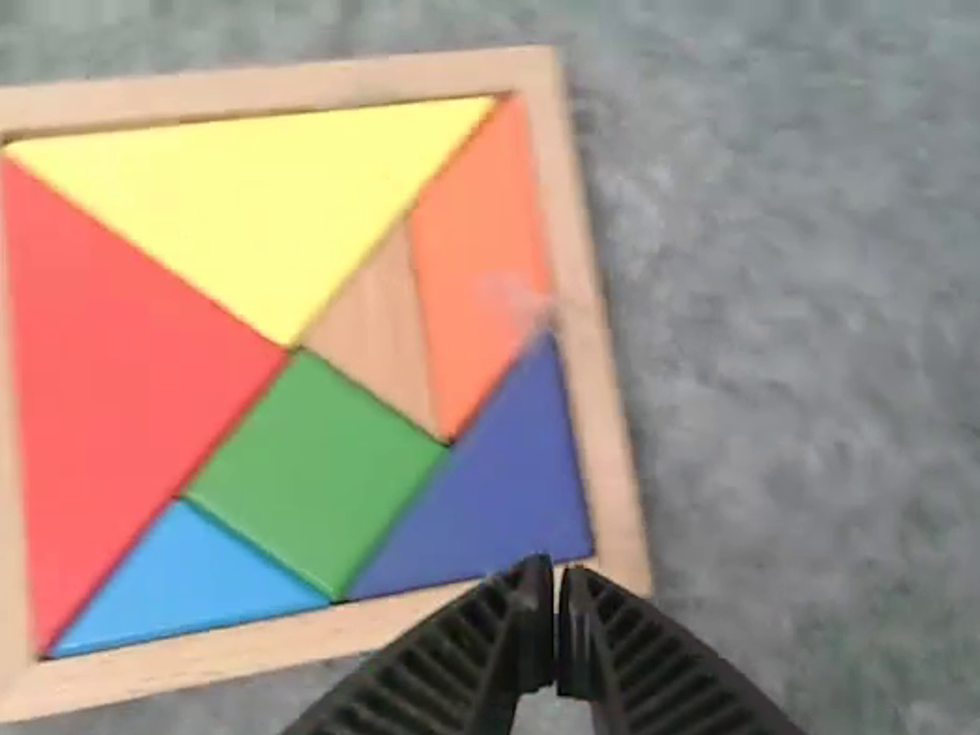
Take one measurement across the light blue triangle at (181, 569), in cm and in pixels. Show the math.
Physical span ≈ 2.4 cm
Edges: (170, 507), (192, 630)
Apparent span = √((192 - 170)² + (630 - 507)²) = 125 px
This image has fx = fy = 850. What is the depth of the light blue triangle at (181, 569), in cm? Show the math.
Depth = focal length × physical span / apparent span = 850 × 2.4 / 125 = 16.3 cm
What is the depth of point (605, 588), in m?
0.12
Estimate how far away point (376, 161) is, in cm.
18.3
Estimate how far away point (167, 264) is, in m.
0.17
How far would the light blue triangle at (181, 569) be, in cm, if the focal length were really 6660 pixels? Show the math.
Depth = focal length × physical span / apparent span = 6660 × 2.4 / 125 = 127.9 cm
